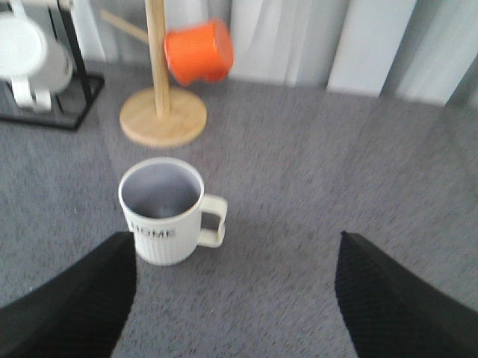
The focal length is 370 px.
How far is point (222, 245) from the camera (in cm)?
44.5
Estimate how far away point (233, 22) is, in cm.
59.2
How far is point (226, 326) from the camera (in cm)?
38.3
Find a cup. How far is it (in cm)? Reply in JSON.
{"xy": [151, 180], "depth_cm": 41.2}
